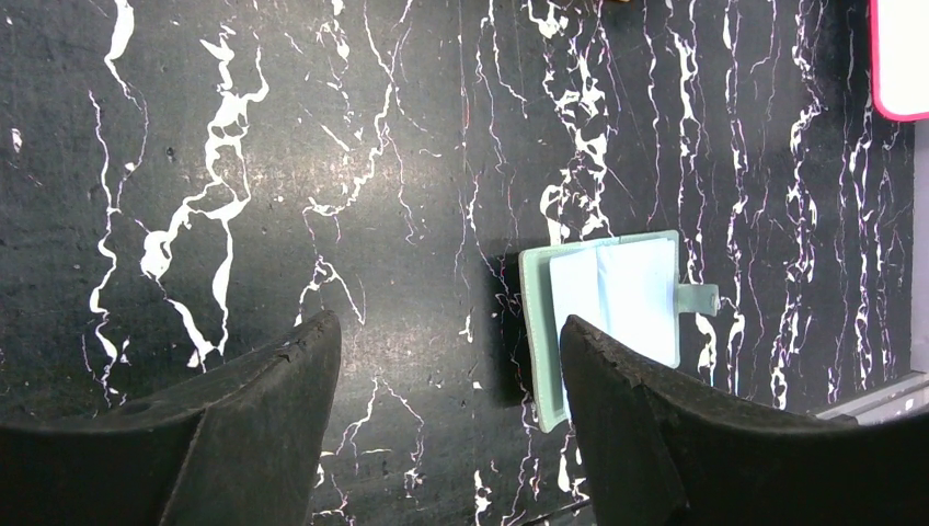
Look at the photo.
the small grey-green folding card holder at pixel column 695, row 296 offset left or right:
Right by 179 mm
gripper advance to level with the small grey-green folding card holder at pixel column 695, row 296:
124 mm
